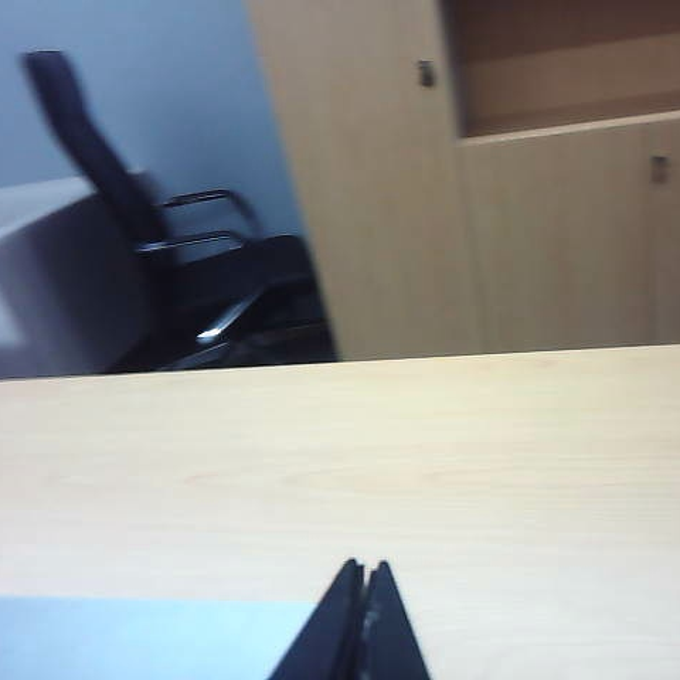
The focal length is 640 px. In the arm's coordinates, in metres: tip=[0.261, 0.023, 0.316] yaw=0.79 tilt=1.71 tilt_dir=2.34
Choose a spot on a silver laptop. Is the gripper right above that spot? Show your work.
Silver laptop: pixel (125, 639)
Spot straight below the gripper: below the picture
Error right in the picture ≈ -0.241 m
Error up in the picture ≈ 0.245 m
Picture right, in the arm's axes = (cos(yaw), sin(yaw)) = (cos(0.79), sin(0.79)) = (0.704, 0.710)
Picture up, in the arm's axes = (-sin(yaw), cos(yaw)) = (-0.710, 0.704)
Move = error right × picture right + error up × picture up = -0.241 × (0.704, 0.710) + 0.245 × (-0.710, 0.704) = (-0.344, 0.001) m
Target = tip + move = (0.261, 0.023) + (-0.344, 0.001) = (-0.083, 0.024) m
Distance to move = √((-0.344)² + 0.001²) = 0.344 m
Lined up (within 0.02 m)? 0.344 ≥ 0.02, so no
